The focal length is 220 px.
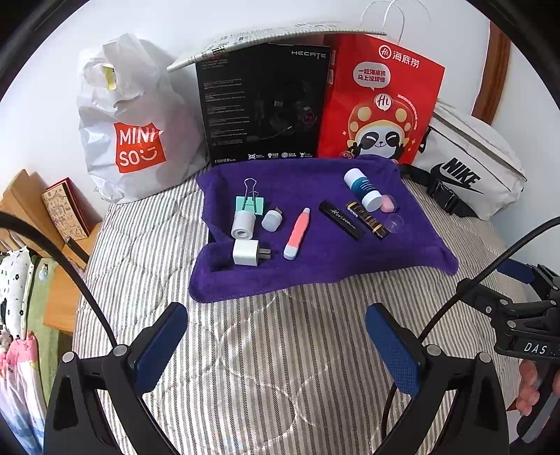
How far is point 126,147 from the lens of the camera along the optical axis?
0.796 feet

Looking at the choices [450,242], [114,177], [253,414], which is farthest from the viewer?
[450,242]

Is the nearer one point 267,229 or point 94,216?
point 267,229

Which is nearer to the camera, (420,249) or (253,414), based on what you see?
(253,414)

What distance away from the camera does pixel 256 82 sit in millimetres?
266

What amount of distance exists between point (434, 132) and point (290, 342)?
1.603 ft

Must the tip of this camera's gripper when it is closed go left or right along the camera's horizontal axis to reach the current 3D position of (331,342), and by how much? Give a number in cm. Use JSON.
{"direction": "right", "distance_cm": 6.3}

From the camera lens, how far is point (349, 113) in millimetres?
308

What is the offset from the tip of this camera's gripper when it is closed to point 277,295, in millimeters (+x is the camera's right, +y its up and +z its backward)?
(1, -28, -123)

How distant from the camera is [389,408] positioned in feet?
0.541

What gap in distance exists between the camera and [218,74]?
0.244 m

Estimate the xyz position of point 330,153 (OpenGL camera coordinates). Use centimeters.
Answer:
(10.5, 17.1, -37.7)

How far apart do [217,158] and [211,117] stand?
0.088 metres

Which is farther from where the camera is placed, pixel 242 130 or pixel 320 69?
pixel 242 130

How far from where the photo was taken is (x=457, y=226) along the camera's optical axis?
1.074 ft

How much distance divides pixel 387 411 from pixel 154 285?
0.335 m

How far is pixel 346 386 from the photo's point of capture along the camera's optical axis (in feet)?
0.616

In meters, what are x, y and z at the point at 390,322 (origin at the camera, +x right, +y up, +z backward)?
(0.054, -0.037, -0.085)

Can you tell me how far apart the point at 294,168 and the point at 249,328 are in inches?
10.45

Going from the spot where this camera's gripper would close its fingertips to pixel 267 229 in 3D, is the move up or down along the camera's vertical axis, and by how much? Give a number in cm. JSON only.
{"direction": "up", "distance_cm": 5.4}

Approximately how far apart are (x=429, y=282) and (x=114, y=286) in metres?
0.471

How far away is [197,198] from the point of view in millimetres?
348

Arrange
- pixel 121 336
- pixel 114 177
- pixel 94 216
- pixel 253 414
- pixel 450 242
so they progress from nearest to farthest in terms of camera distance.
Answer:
pixel 253 414
pixel 121 336
pixel 114 177
pixel 450 242
pixel 94 216

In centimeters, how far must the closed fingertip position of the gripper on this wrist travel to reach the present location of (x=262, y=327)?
11.8

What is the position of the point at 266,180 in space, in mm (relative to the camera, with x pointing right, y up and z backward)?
(-16, 105, -354)

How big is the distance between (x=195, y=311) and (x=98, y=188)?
324 mm

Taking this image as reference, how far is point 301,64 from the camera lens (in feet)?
0.806
